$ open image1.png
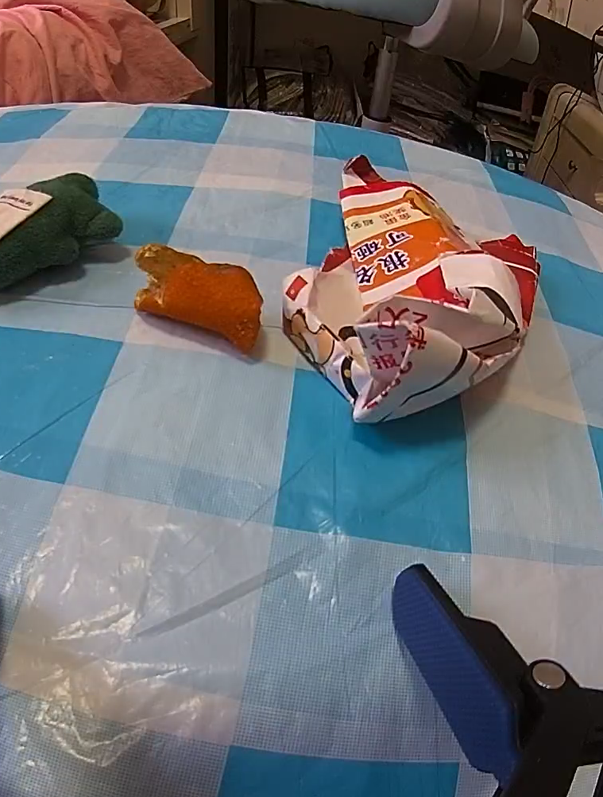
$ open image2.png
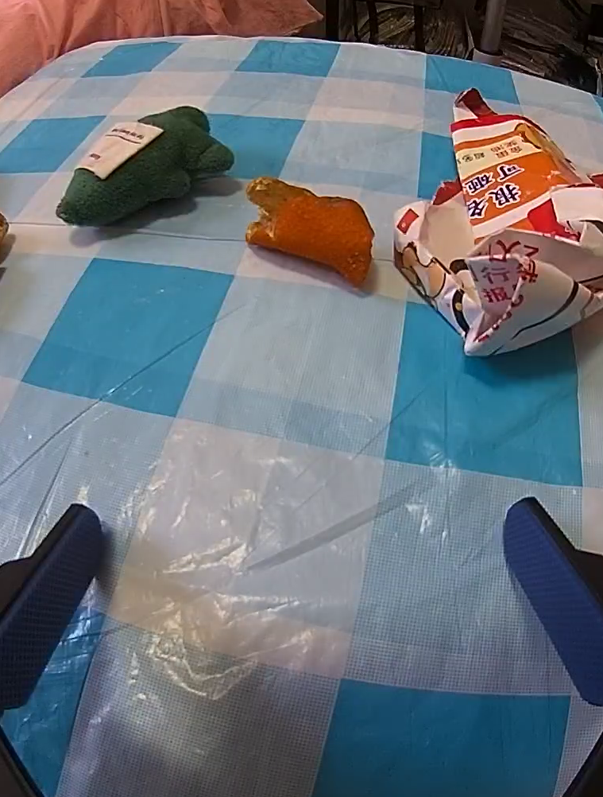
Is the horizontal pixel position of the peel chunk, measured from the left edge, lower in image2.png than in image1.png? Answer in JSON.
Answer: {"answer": "no"}
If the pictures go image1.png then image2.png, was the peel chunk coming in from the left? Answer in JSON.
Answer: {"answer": "yes"}
